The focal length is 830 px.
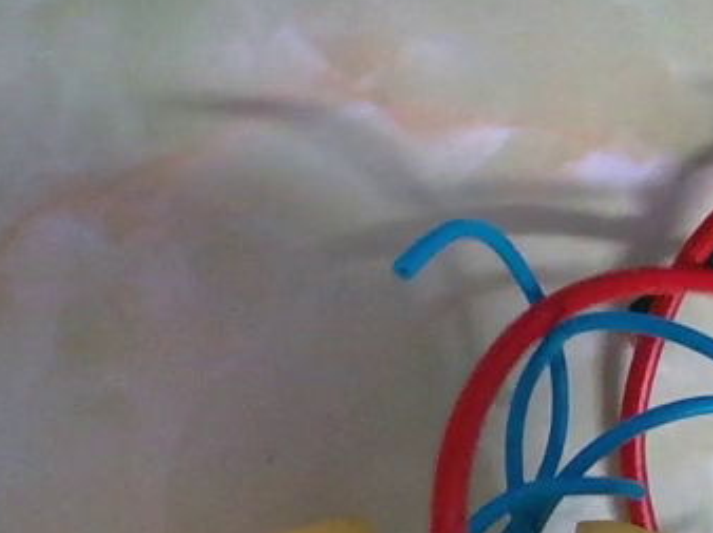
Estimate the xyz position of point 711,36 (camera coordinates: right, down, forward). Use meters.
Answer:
(0.049, -0.032, 0.108)

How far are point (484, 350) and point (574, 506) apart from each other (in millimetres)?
23

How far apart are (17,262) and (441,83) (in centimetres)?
5.1

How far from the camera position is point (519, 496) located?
0.095 metres

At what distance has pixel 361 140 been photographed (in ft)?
0.318

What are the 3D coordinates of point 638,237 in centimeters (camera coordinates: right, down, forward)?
(3.7, -0.4, 10.5)

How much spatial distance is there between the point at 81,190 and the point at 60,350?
0.66 inches

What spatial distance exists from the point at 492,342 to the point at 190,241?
3.7 cm

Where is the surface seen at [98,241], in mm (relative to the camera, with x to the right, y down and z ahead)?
(-27, -3, 90)

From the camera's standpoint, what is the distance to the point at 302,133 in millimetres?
95

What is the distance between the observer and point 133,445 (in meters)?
0.091

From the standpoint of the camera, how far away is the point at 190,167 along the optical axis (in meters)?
0.093

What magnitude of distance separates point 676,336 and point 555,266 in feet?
0.059

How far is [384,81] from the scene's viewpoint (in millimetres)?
98

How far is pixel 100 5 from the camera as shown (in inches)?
3.57

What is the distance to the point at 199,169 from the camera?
3.65 inches

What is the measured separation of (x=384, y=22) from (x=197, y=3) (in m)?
0.021

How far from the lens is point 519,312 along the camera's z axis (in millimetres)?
101
